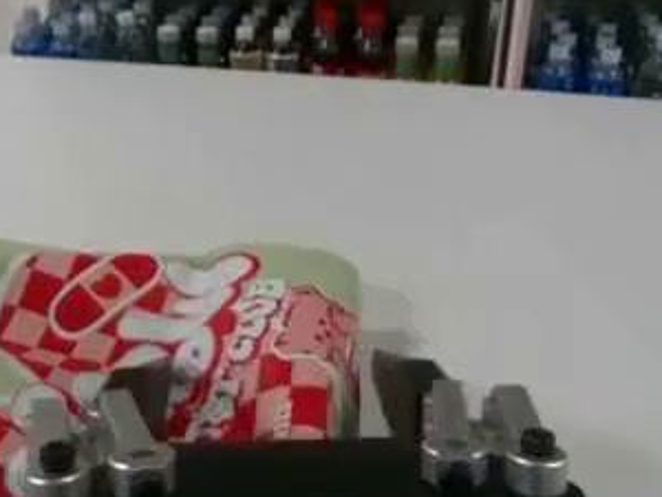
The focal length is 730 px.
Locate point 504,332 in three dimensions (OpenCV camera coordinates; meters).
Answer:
(0.063, 0.031, 0.269)

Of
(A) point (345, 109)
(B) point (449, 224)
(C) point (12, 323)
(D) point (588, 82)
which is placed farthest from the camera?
(D) point (588, 82)

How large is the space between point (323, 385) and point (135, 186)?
16.8 centimetres

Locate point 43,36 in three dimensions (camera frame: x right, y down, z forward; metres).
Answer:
(-0.557, -0.408, 1.394)

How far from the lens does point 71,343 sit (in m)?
0.254

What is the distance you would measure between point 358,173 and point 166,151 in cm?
10.5

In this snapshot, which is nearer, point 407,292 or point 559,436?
point 559,436

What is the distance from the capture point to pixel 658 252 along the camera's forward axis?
0.313m

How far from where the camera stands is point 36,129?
1.343 ft

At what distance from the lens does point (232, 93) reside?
455mm

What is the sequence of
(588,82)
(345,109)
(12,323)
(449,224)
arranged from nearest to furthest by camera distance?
(12,323) < (449,224) < (345,109) < (588,82)

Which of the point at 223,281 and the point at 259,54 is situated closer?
the point at 223,281

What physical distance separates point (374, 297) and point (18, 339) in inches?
5.23

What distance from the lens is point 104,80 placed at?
47.3cm

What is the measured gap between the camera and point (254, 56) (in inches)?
51.73

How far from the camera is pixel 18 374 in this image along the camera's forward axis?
248 mm

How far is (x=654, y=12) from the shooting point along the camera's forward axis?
135.0cm

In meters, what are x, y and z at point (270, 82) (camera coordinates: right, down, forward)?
(-0.039, -0.105, 0.470)

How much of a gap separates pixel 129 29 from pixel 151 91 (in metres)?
0.965

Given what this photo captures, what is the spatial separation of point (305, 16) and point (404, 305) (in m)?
1.207

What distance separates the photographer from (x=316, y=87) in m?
0.466

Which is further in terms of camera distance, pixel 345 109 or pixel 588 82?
pixel 588 82

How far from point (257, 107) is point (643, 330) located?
25.7 centimetres
